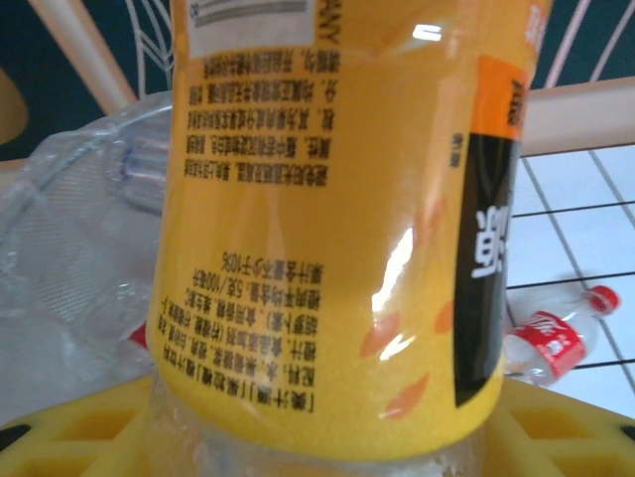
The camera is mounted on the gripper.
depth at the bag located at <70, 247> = 25.1cm
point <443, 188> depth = 4.8cm
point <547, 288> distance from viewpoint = 47.5cm
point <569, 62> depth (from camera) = 46.0cm
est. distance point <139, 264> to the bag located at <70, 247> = 4.7cm
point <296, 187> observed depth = 4.6cm
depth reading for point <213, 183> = 4.9cm
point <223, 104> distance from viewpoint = 4.9cm
